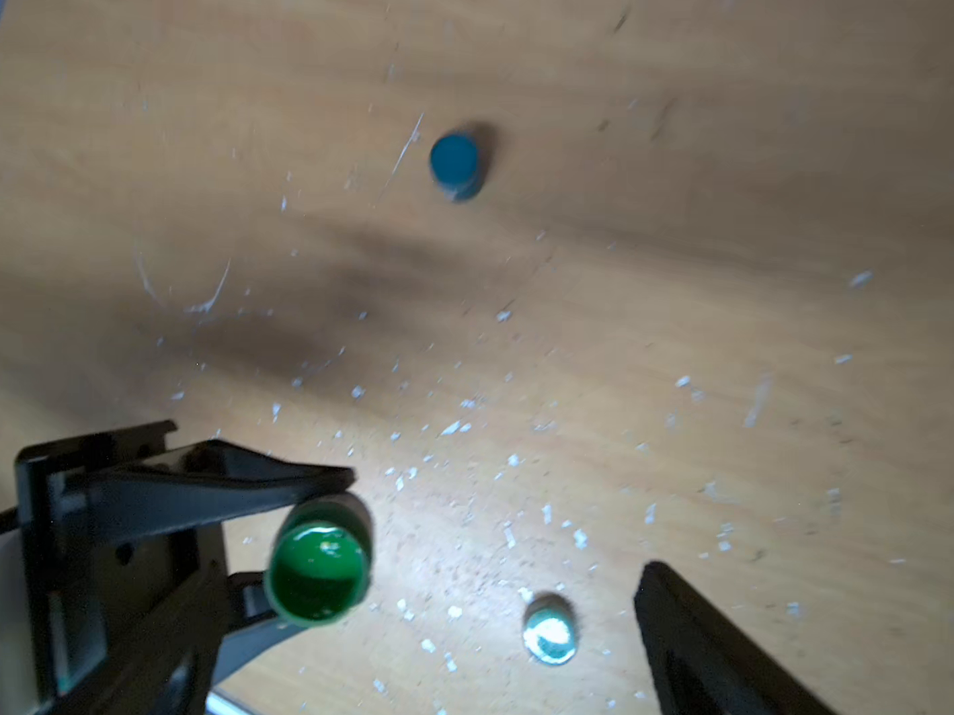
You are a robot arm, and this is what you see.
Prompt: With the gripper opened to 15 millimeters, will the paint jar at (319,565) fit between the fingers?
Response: no

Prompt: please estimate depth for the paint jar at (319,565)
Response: Estimated at 137 millimeters.

